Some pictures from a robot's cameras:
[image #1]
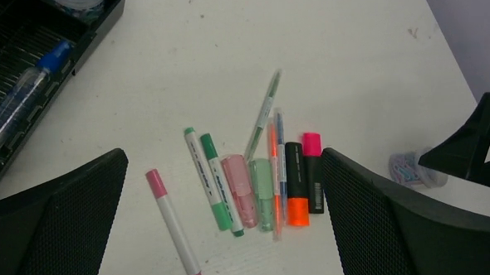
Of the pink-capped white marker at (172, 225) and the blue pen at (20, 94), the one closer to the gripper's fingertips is the pink-capped white marker.
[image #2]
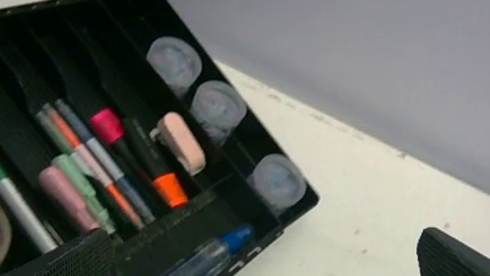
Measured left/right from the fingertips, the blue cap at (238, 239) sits 39 millimetres left.
